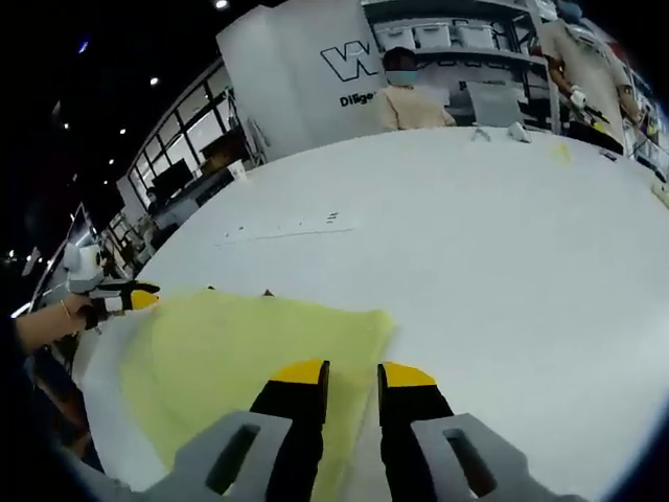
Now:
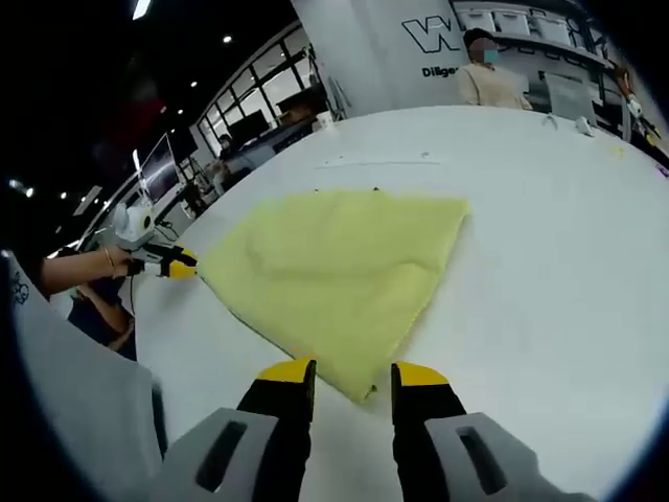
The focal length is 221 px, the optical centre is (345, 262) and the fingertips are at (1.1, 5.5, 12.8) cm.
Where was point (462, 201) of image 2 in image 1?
[381, 309]
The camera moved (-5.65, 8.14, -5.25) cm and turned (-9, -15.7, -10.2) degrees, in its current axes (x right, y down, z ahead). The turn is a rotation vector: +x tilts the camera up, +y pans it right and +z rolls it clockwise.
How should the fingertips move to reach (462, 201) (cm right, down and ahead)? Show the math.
Match in image 1: (381, 309)
Lens distortion: too large to triangulate
Estimated depth ~ 20.3 cm
Right of the camera ~ 12.2 cm
Down from the camera ~ -6.4 cm
Offset = (right, down, depth) - fingertips = (12.2, -6.4, 20.3) - (1.1, 5.5, 12.8) = (11.1, -11.9, 7.5) cm
Between the fingers? no
